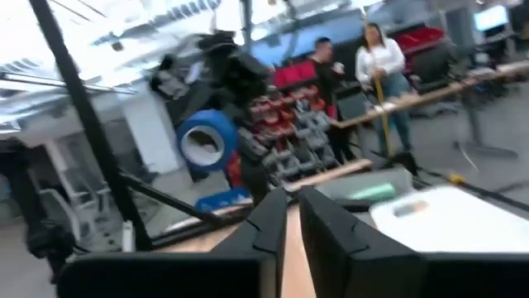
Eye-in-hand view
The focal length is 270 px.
[request] Are my finger tips less than 10 cm off from the blue tape roll?
Options: Yes | No
[reply] No
